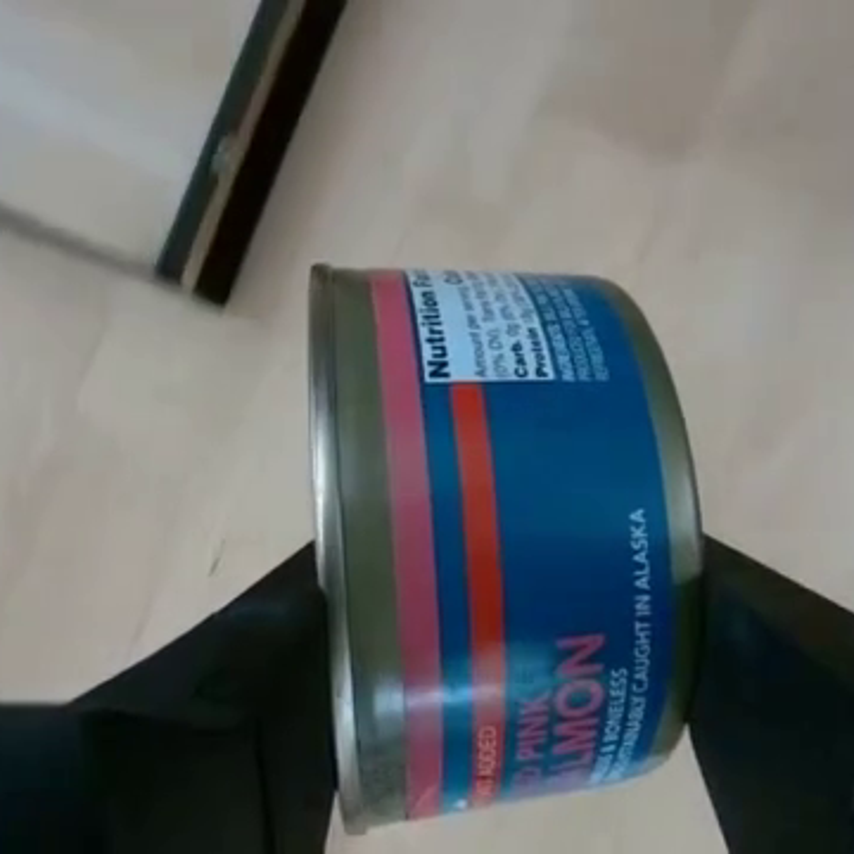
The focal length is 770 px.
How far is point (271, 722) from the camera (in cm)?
6.3
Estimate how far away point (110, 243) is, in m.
0.19
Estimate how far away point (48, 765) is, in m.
0.04
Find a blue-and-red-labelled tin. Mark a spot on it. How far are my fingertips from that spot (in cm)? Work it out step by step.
Where the fingertips would meet: at (498, 568), depth ≈ 11.0 cm
Blue-and-red-labelled tin: at (506, 506), depth ≈ 8.5 cm
Ahead = object depth - fingertip depth = 8.5 - 11.0 = -2.5 cm
Right of the fingertips ≈ -0.1 cm
Down from the fingertips ≈ -1.1 cm
Straight-line distance = sqrt(ahead^2 + right^2 + down^2) = sqrt((-2.5)^2 + (-0.1)^2 + (-1.1)^2) = 2.7 cm
